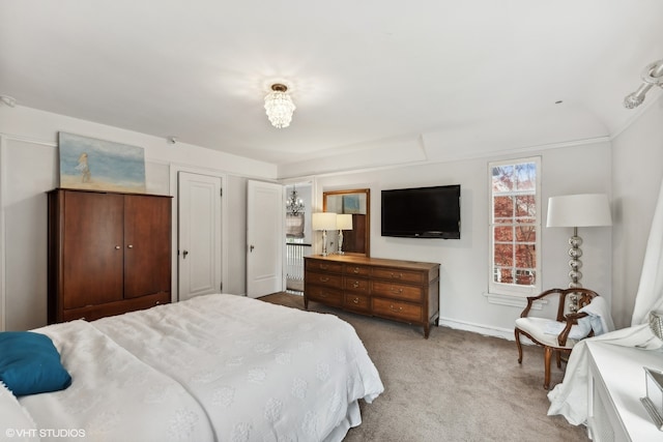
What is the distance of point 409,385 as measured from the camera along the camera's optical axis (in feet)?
7.86

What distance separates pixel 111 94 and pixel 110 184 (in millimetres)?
1239

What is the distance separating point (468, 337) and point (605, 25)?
121 inches

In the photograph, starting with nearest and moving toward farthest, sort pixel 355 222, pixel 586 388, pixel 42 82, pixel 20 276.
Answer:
pixel 586 388
pixel 42 82
pixel 20 276
pixel 355 222

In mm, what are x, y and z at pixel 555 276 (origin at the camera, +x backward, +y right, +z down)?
(-3082, 2457, 613)

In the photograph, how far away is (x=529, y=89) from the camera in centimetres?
236

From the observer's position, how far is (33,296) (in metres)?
2.86

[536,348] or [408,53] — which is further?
[536,348]

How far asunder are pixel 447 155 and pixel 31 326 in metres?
5.01

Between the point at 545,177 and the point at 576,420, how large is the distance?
2.33 metres

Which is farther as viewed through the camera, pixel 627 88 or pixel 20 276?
pixel 20 276

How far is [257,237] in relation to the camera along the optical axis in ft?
16.4

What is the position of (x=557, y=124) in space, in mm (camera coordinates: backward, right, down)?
(-2912, 2343, -997)

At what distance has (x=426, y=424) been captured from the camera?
1937 millimetres

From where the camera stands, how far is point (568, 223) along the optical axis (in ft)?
8.21

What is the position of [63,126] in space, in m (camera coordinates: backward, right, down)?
(-3.02, -2.88, -1.01)

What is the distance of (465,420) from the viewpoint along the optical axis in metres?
1.98

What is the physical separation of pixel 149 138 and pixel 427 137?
3.60 m

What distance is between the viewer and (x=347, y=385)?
1786mm

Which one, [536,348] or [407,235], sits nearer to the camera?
[536,348]

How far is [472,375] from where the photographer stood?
101 inches

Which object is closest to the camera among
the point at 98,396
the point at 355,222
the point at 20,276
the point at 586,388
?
the point at 98,396

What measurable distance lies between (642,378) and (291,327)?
6.00 feet
